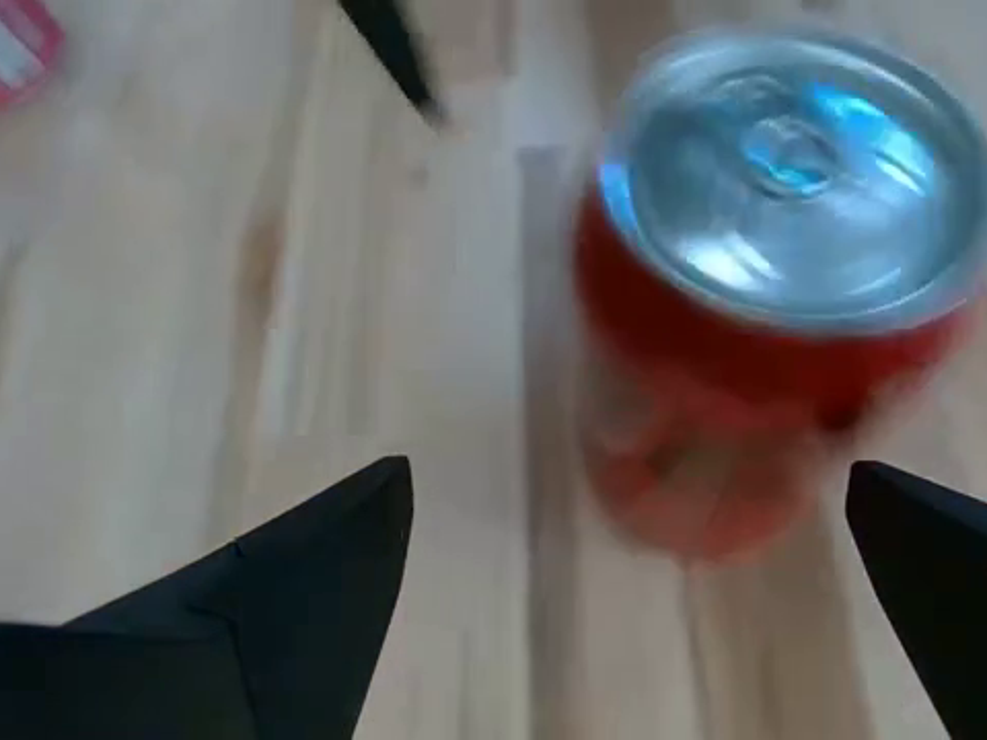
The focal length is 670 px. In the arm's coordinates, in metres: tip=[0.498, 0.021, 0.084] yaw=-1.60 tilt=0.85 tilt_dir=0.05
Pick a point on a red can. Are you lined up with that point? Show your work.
Red can: pixel (788, 225)
Going straight down, the gripper lands at: (649, 583)
Error right in the picture: about 0.020 m
Error up in the picture: about 0.026 m
Picture right, in the arm's axes = (cos(yaw), sin(yaw)) = (cos(-1.60), sin(-1.60)) = (-0.029, -1.000)
Picture up, in the arm's axes = (-sin(yaw), cos(yaw)) = (1.000, -0.029)
Move = error right * picture right + error up * picture up = 0.020 * (-0.029, -1.000) + 0.026 * (1.000, -0.029) = (0.025, -0.021) m
Goal = tip + move = (0.498, 0.021) + (0.025, -0.021) = (0.523, 0.000) m
Distance to move = sqrt(0.025^2 + (-0.021)^2) = 0.033 m
Lined up (within 0.02 m)? 0.033 >= 0.02, so no
